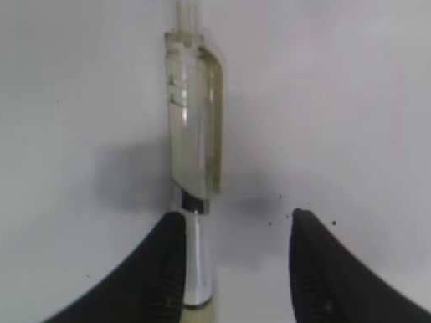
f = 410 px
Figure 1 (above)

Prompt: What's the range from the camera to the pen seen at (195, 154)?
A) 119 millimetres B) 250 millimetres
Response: A) 119 millimetres

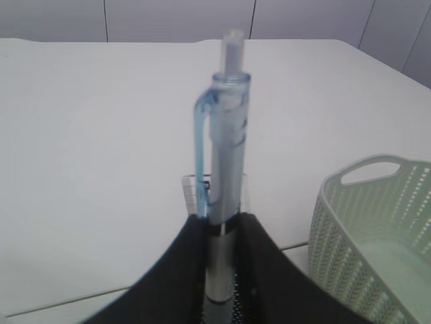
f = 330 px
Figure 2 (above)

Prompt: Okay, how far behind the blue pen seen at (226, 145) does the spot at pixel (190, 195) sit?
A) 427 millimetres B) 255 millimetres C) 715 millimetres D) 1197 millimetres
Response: B) 255 millimetres

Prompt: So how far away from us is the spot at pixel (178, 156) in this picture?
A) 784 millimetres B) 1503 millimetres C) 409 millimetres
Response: C) 409 millimetres

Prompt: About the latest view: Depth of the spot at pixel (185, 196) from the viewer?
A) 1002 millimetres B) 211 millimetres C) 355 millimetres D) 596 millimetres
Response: C) 355 millimetres

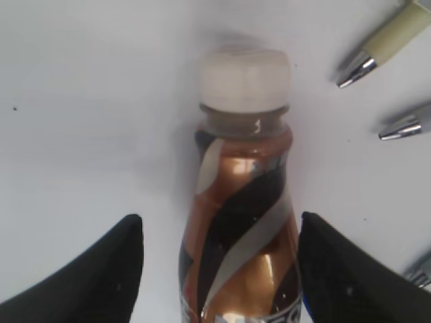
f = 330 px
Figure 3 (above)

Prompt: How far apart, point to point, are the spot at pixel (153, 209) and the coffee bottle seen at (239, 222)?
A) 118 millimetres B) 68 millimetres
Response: B) 68 millimetres

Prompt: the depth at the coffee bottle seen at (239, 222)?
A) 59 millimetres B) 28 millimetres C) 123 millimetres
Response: C) 123 millimetres

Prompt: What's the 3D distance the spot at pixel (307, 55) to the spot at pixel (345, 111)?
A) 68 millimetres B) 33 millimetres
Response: B) 33 millimetres

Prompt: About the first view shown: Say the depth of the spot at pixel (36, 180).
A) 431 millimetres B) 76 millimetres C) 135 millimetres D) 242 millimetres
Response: C) 135 millimetres

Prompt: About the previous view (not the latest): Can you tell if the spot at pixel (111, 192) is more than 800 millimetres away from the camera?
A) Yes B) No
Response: B) No

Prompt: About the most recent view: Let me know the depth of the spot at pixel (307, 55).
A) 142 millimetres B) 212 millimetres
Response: A) 142 millimetres

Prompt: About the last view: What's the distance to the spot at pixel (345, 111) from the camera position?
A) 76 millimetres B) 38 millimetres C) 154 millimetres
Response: C) 154 millimetres

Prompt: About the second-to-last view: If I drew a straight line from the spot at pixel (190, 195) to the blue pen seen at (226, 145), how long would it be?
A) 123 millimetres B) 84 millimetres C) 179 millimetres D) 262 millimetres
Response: D) 262 millimetres

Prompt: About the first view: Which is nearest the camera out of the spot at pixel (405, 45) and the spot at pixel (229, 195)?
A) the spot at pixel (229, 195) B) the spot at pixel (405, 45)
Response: B) the spot at pixel (405, 45)

